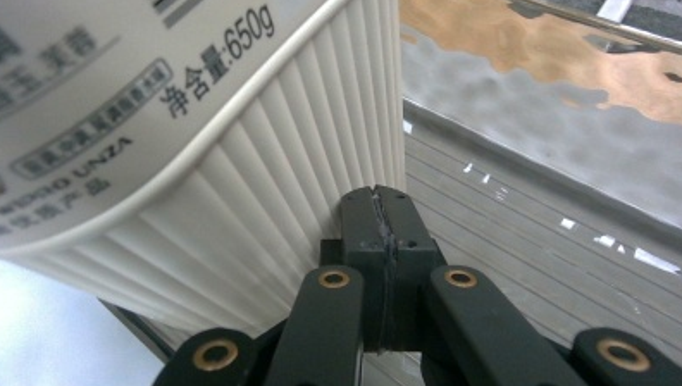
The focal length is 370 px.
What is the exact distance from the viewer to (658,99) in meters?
0.126

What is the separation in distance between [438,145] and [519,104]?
42mm

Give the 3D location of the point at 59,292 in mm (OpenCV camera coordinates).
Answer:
(-132, 46, 173)

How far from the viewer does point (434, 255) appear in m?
0.081

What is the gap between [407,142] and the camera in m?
0.193

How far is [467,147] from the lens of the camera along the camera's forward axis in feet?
0.620

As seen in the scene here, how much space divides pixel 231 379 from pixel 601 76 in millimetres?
150

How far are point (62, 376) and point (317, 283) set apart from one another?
6.02 inches

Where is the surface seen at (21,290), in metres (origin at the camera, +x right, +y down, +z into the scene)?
(-0.151, 0.046, 0.175)

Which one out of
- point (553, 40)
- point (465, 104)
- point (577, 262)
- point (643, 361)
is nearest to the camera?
point (643, 361)

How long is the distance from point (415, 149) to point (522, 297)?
3.31 inches

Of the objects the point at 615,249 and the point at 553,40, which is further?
the point at 615,249

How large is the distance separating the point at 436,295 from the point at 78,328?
0.559 ft

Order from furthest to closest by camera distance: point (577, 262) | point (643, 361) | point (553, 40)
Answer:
point (577, 262)
point (553, 40)
point (643, 361)

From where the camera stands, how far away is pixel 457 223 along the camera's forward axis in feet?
0.561

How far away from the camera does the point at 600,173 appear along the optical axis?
0.164 metres

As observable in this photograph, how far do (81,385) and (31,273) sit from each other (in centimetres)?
6.5

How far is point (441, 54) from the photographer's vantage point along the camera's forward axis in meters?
0.168

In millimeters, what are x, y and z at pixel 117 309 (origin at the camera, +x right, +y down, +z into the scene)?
(-101, 52, 166)

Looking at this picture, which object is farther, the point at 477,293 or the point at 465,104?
the point at 465,104

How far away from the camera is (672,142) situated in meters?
0.134

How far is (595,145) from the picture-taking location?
6.10 inches

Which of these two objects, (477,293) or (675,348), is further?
(675,348)
